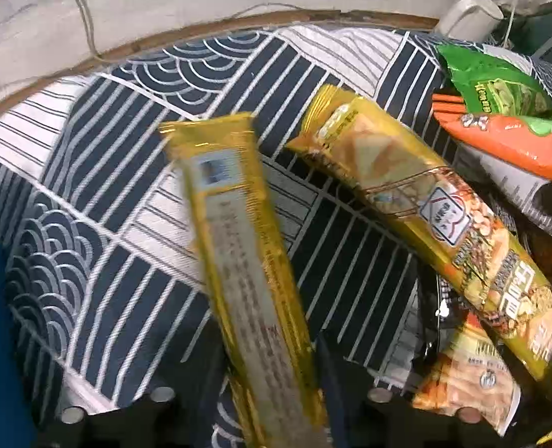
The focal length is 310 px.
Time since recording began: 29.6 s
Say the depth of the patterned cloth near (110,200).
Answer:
132 millimeters
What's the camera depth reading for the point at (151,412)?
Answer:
63 millimeters
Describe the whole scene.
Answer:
Several shiny wrapped packages lie on a dark and white patterned cloth, with a long yellow one near the middle and others grouped on the right. Dark, blurry parts, probably of the gripper, show along the bottom edge. A pale surface and a thin cord are visible at the top.
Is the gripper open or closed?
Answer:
It's hard to tell.
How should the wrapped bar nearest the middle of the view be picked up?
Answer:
Grip it gently across its narrow width so the contents aren't crushed.
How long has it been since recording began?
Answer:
It has been 29.6 seconds since recording began.
